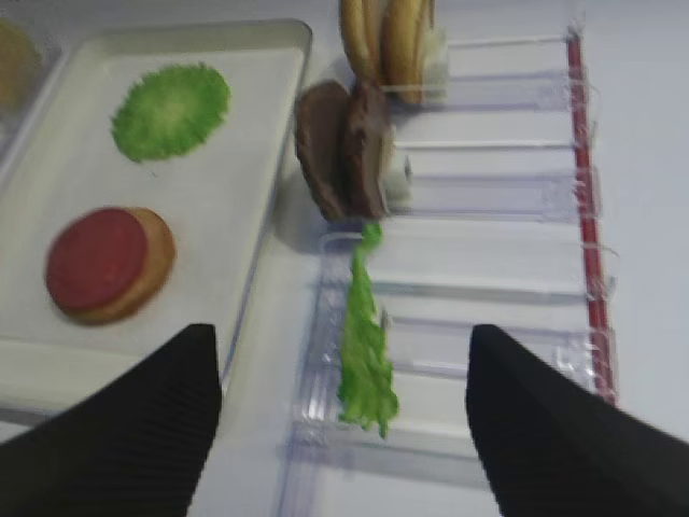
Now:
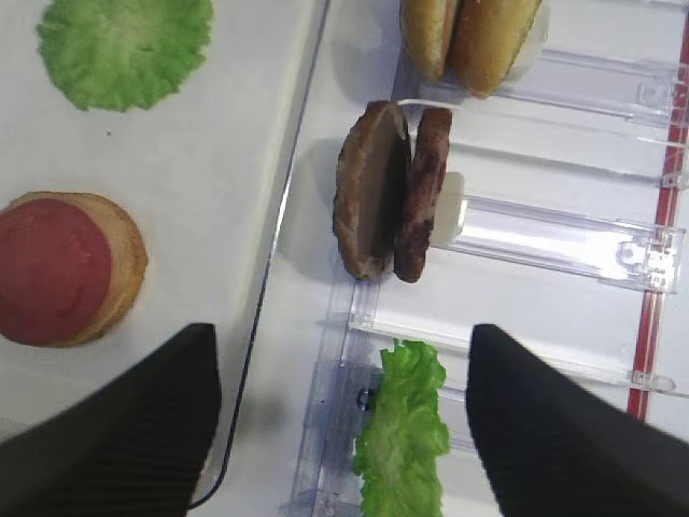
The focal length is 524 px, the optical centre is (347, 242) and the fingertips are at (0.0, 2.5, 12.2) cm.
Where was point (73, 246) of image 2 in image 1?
[120, 236]
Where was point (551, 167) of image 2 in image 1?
[482, 151]
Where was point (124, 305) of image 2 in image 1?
[155, 280]
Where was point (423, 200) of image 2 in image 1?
[354, 116]
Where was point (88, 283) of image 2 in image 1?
[128, 261]
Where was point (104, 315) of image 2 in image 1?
[138, 285]
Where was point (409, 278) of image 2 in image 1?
[357, 187]
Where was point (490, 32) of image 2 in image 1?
[397, 30]
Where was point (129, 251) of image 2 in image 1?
[161, 240]
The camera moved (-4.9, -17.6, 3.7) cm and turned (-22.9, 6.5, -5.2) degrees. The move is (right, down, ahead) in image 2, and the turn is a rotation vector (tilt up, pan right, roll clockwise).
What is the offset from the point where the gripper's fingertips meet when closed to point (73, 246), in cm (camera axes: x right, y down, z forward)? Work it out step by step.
In image 1: (120, 236)
Lens distortion: small
Without the rotation = (120, 236) rotated by (22.9, -6.5, 5.2) degrees = (29, -23)
Parallax in y = -23 - 246 = -269 px
Pixels from centre = -23 - 242 = -265 px
Depth = (focal length * move down - pixels from centre * move ahead) / parallax = (524 * (-17.6) - (-265) * 3.7) / (-269) = (-9222.4 - (-980.5)) / (-269) = -8241.9 / (-269) = 30.6 cm
Right of the camera ~ -15.8 cm
Down from the camera ~ 0.2 cm
Offset = (right, down, depth) - fingertips = (-15.8, 0.2, 30.6) - (0.0, 2.5, 12.2) = (-15.8, -2.3, 18.4) cm
Between the fingers? no
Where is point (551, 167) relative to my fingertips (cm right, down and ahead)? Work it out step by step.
In image 1: (482, 151)
Lens distortion: small
Without the rotation = (482, 151) rotated by (22.9, -6.5, 5.2) degrees = (455, -76)
Parallax in y = -76 - 167 = -243 px
Pixels from centre = -76 - 242 = -318 px
Depth = (focal length * move down - pixels from centre * move ahead) / parallax = (524 * (-17.6) - (-318) * 3.7) / (-243) = (-9222.4 - (-1176.6)) / (-243) = -8045.8 / (-243) = 33.1 cm
Right of the camera = (x - centre x) * depth / focal length = (551 - 347) * 33.1 / 524 = 12.9 cm
Down from the camera = (y - centre y) * depth / focal length = (167 - 242) * 33.1 / 524 = -4.7 cm
Offset = (right, down, depth) - fingertips = (12.9, -4.7, 33.1) - (0.0, 2.5, 12.2) = (12.9, -7.2, 20.9) cm
Between the fingers? no
